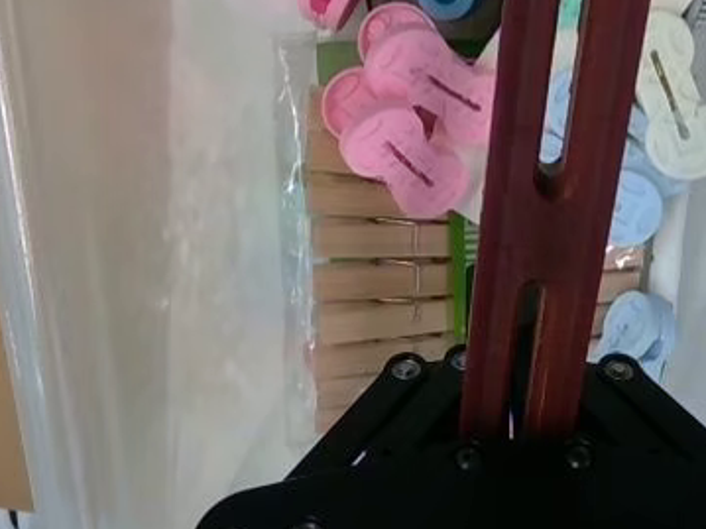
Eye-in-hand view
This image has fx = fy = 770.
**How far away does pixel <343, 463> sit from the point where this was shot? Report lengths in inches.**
5 inches

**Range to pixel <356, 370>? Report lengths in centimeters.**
28 centimeters

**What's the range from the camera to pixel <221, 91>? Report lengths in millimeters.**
265 millimeters

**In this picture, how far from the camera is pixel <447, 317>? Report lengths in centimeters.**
28 centimeters

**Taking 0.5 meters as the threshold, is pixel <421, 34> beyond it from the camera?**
no

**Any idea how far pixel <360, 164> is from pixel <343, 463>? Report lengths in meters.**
0.11 meters

